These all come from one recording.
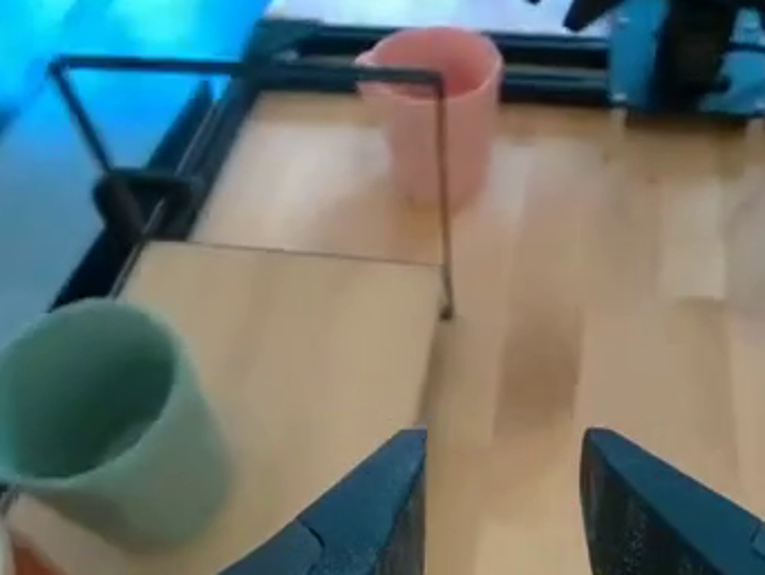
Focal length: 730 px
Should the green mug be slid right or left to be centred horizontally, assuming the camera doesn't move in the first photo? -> Right.
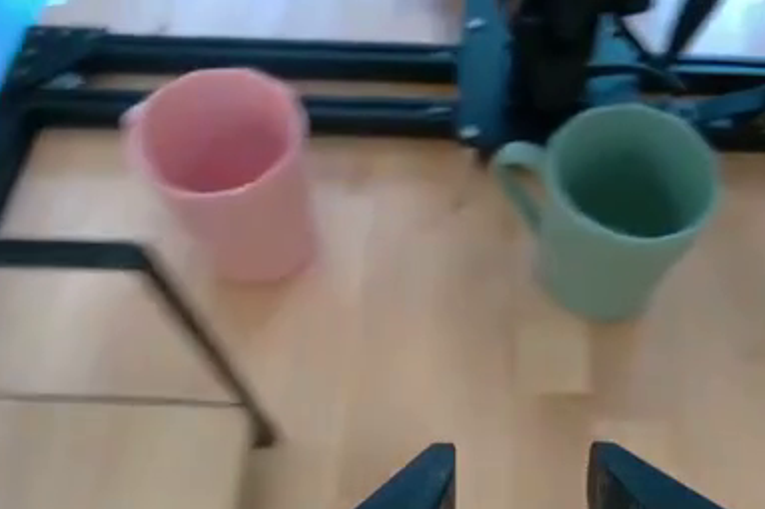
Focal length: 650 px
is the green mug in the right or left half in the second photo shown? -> Right.
